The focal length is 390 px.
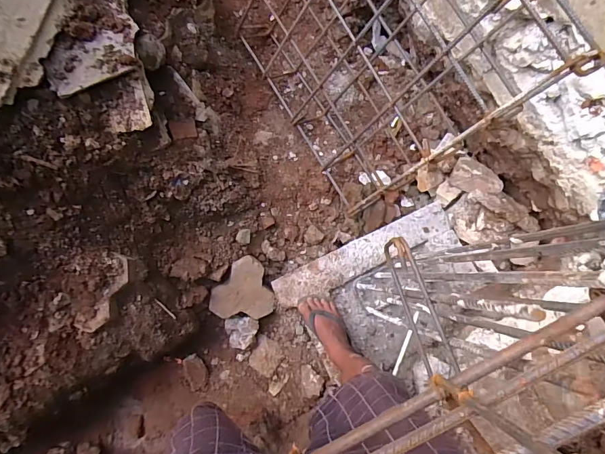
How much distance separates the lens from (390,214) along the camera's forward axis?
1.226 metres

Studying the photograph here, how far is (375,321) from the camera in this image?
1.195 meters

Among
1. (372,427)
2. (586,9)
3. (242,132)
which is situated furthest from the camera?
(242,132)

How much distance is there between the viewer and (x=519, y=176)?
3.598ft

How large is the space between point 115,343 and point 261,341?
41.6cm

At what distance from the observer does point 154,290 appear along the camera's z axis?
1.007 metres

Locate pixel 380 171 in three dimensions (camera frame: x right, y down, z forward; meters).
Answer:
(0.247, -0.175, 1.236)

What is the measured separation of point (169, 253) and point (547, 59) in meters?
1.003

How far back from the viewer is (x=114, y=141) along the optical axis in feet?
2.799

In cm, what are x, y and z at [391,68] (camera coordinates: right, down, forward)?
(27.9, -49.3, 121.3)

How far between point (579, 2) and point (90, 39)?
0.962 metres

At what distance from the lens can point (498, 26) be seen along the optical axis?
834 millimetres

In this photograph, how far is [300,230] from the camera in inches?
47.78

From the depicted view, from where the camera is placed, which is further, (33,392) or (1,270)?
(33,392)

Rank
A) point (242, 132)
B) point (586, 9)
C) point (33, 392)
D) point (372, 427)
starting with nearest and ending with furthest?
point (372, 427)
point (586, 9)
point (33, 392)
point (242, 132)

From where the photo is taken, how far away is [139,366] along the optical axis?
1108 mm

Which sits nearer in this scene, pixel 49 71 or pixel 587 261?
pixel 49 71

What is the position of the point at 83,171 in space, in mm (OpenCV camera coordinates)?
(-463, -118, 837)

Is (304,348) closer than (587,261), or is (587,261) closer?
(587,261)

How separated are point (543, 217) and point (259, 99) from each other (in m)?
0.910

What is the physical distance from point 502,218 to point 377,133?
457 millimetres

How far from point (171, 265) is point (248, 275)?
20.9 centimetres

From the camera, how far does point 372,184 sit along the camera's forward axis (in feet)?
4.034
